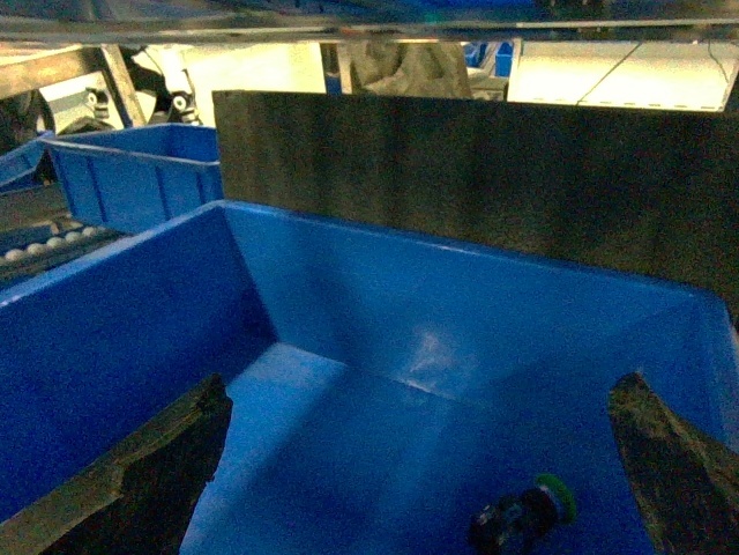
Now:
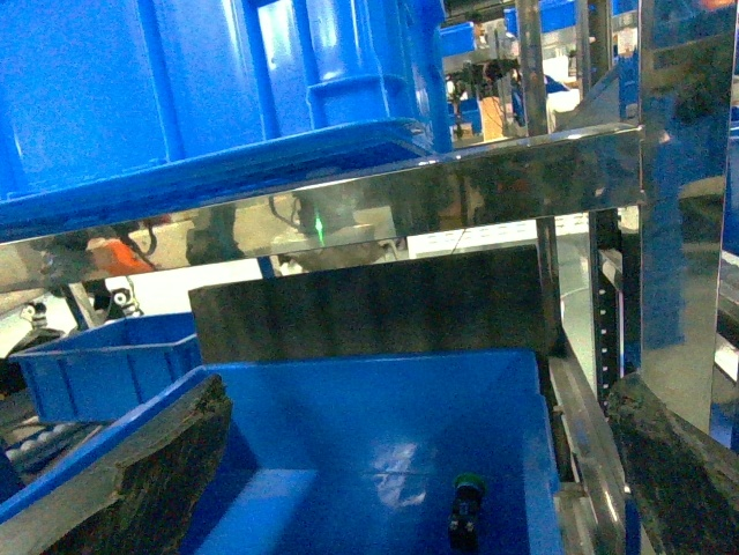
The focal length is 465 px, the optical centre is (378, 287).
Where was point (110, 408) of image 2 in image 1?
[138, 222]
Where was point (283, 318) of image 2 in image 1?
[335, 158]
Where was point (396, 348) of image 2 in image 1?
[490, 239]
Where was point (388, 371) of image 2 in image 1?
[470, 270]
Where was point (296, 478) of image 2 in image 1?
[318, 367]
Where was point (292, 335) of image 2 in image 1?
[344, 186]
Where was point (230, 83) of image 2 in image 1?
out of view
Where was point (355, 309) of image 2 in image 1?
[442, 166]
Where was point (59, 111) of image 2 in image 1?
out of view
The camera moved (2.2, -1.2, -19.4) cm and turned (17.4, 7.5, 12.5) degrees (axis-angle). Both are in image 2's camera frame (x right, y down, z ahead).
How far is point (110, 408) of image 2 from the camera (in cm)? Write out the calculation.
Same point in image 1: (138, 222)
Lens distortion: small
Without the rotation = (138, 222) rotated by (-17.4, -7.5, -12.5) degrees = (55, 431)
Disparity in x = 55 − 110 = -55 px
Pixels from centre = 55 − 378 = -323 px
Depth = (focal length × move right − pixels from centre × move ahead) ÷ disparity = (465 × 2.2 − (-323) × (-19.4)) ÷ (-55) = (1023 − 6266.2) ÷ (-55) = -5243.2 ÷ (-55) = 95.3 cm
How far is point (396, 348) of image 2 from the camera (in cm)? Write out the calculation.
Same point in image 1: (490, 239)
Lens distortion: small
Without the rotation = (490, 239) rotated by (-17.4, -7.5, -12.5) degrees = (430, 364)
Disparity in x = 430 − 396 = 34 px
Pixels from centre = 430 − 378 = 52 px
Depth = (focal length × move right − pixels from centre × move ahead) ÷ disparity = (465 × 2.2 − 52 × (-19.4)) ÷ 34 = (1023 − (-1008.8)) ÷ 34 = 2031.8 ÷ 34 = 59.8 cm
